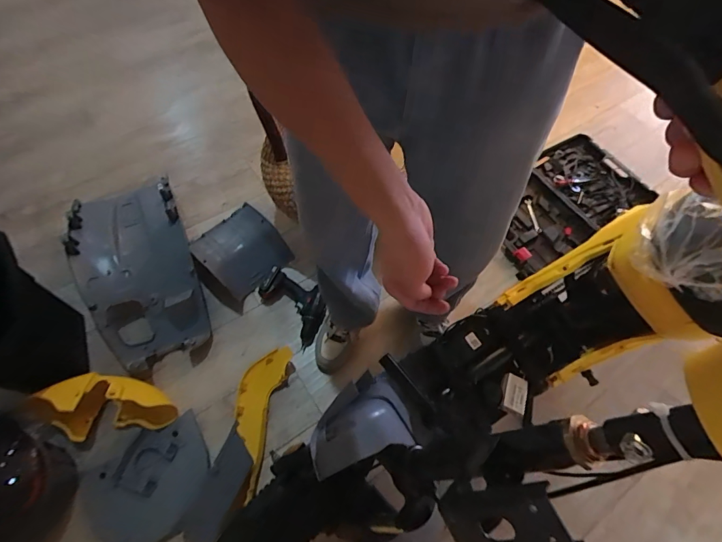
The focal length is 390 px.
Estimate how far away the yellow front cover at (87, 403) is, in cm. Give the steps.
Edge pixels: (30, 417), (164, 393)
True span ≈ 34.5 cm
Apparent span = √((164 − 30)² + (417 − 393)²) = 136 px
Distance = focal length × true span ÷ apparent span = 390 × 34.5 ÷ 136 = 98.9 cm
